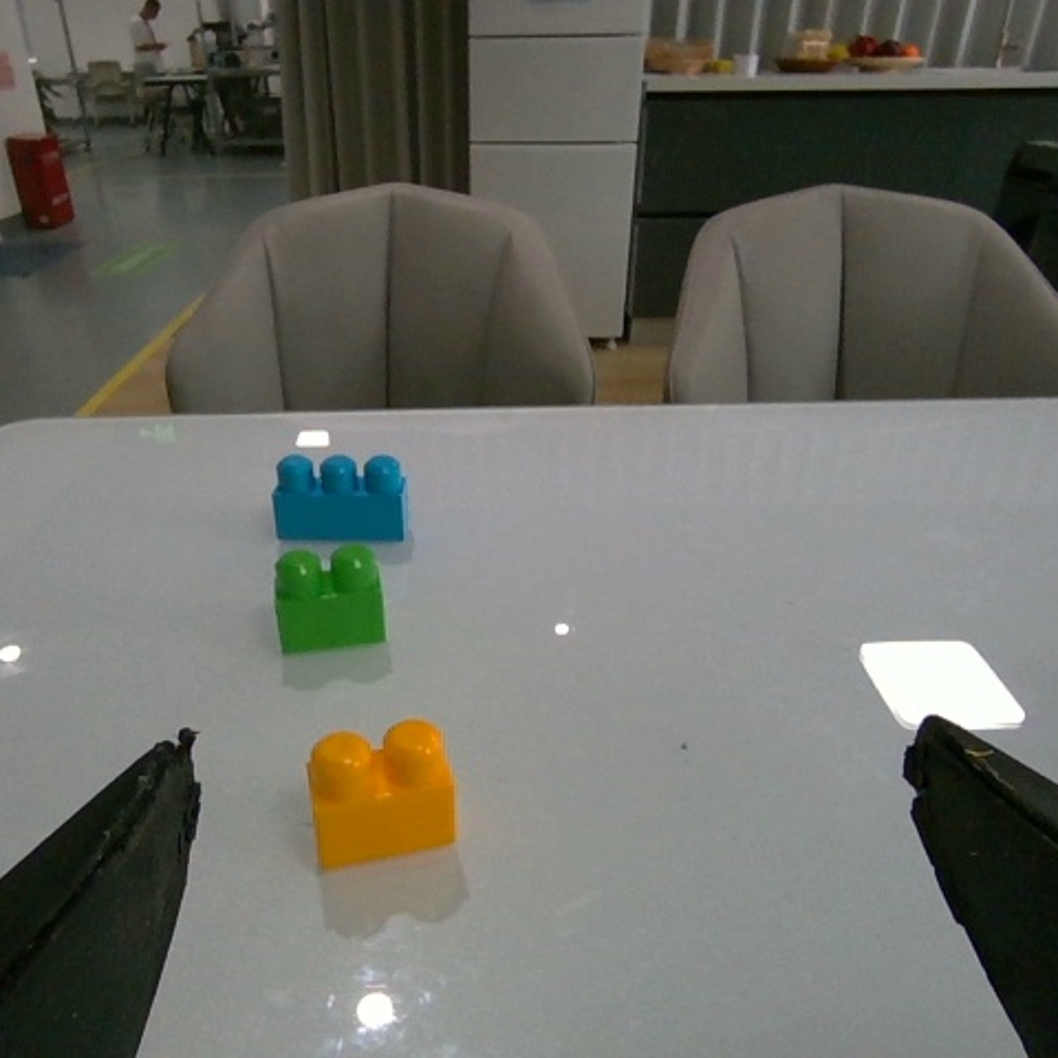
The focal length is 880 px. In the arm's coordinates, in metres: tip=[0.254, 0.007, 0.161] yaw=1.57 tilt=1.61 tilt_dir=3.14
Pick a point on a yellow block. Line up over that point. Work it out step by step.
Yellow block: pixel (382, 794)
Going straight down, the gripper lands: below the picture
Error right in the picture ≈ -0.030 m
Error up in the picture ≈ 0.208 m
Picture right, in the arm's axes = (cos(yaw), sin(yaw)) = (cos(1.57), sin(1.57)) = (0.001, 1.000)
Picture up, in the arm's axes = (-sin(yaw), cos(yaw)) = (-1.000, 0.001)
Move = error right · picture right + error up · picture up = -0.030 · (0.001, 1.000) + 0.208 · (-1.000, 0.001) = (-0.208, -0.030) m
Target = tip + move = (0.254, 0.007) + (-0.208, -0.030) = (0.046, -0.023) m
Length of the move = √((-0.208)² + (-0.030)²) = 0.210 m
Lined up already (within 0.02 m)? 0.210 ≥ 0.02, so no
